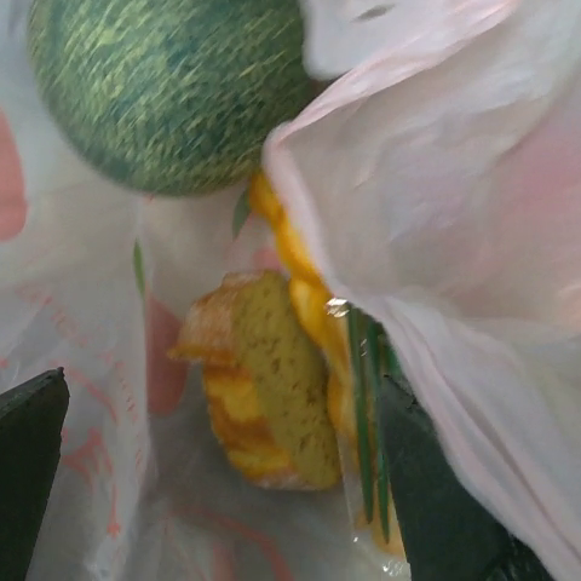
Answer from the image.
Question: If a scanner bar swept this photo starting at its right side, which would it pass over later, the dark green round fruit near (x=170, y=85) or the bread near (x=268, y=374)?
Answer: the dark green round fruit

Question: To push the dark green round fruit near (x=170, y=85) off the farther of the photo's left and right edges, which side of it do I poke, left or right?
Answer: left

